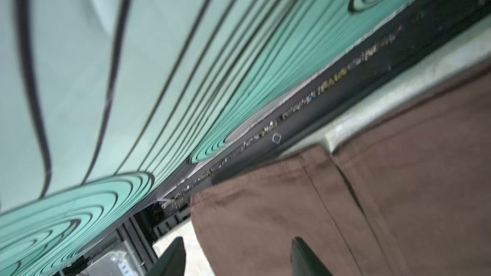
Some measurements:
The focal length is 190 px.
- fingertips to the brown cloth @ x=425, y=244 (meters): 0.191
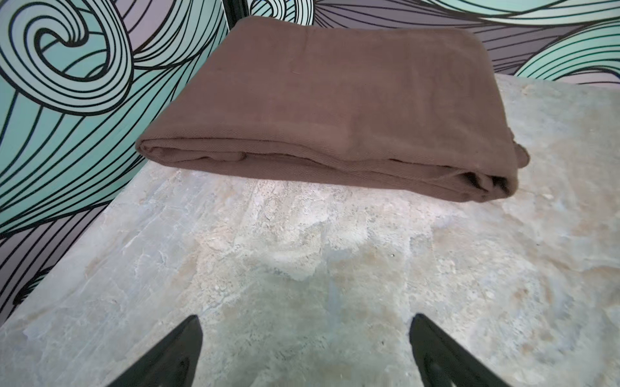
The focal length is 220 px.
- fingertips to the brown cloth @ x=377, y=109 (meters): 0.204
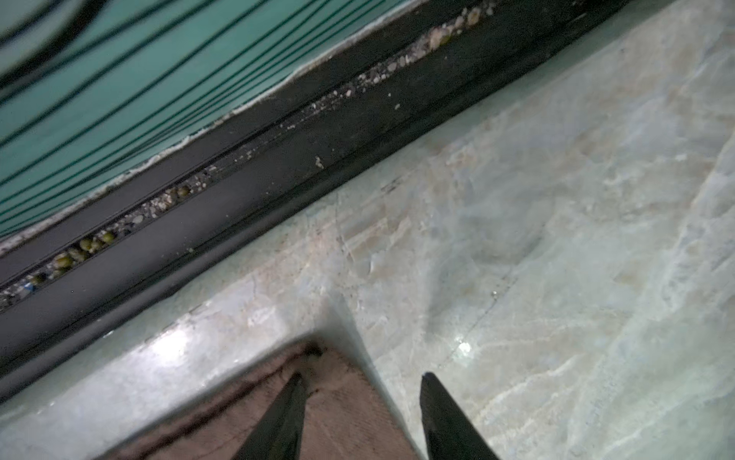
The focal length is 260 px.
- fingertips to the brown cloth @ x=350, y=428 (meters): 0.029
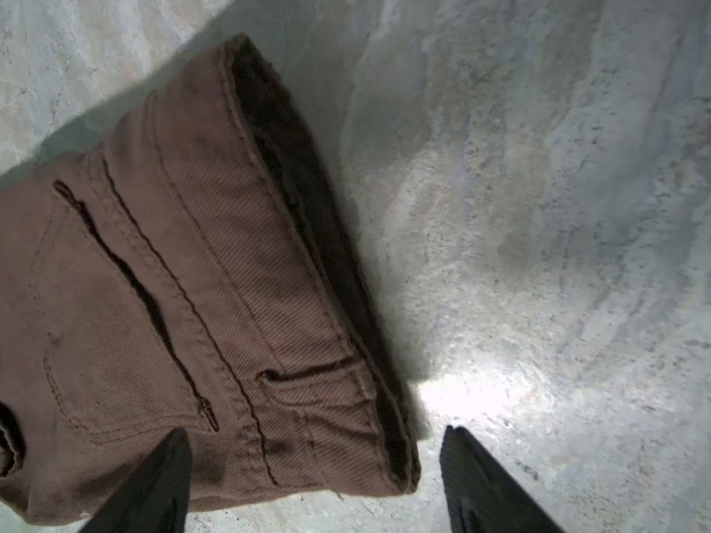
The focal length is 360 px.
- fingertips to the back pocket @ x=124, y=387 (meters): 0.150
